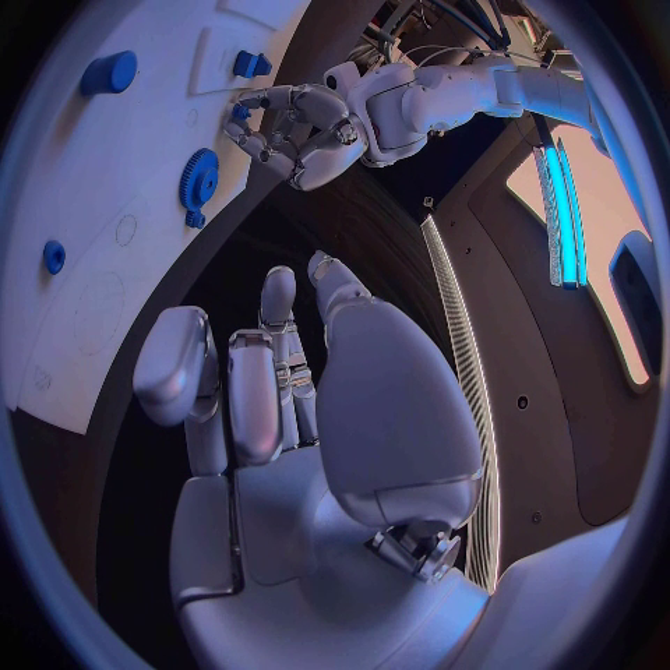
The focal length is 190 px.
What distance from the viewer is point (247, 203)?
1.185 feet

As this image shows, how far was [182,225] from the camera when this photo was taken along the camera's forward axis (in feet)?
0.548

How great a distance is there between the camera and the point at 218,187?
0.206 m

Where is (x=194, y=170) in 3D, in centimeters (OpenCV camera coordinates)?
(-13.7, -13.3, 13.3)

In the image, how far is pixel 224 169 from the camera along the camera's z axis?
0.641ft

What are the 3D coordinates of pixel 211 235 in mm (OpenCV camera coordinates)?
(-203, -137, 268)

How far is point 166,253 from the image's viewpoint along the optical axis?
16.0 cm

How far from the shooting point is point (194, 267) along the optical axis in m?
0.251

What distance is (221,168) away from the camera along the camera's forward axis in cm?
18.7

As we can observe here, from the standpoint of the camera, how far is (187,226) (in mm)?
179

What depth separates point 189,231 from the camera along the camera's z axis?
0.185 metres
